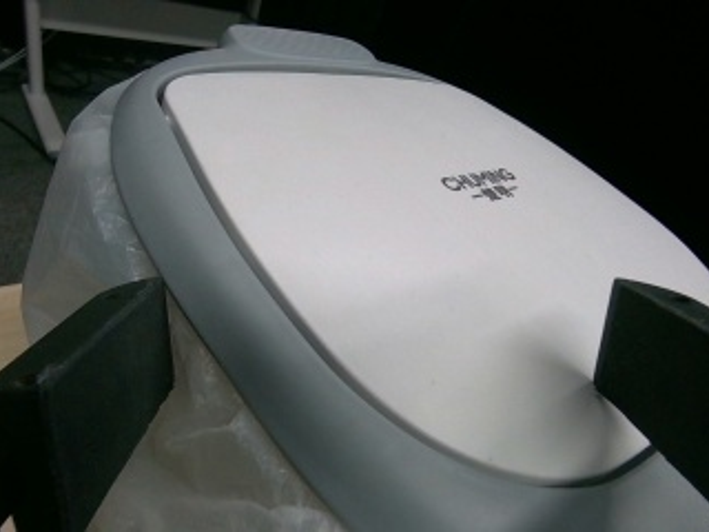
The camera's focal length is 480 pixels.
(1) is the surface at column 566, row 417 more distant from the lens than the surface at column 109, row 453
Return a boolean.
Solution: True
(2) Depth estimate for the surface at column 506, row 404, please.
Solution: 0.090 m
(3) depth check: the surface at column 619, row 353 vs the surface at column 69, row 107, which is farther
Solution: The surface at column 69, row 107
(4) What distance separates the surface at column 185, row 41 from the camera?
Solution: 1.900 m
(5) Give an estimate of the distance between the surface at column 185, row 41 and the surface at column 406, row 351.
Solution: 2.142 m
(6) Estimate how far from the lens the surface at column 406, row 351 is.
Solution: 0.090 m
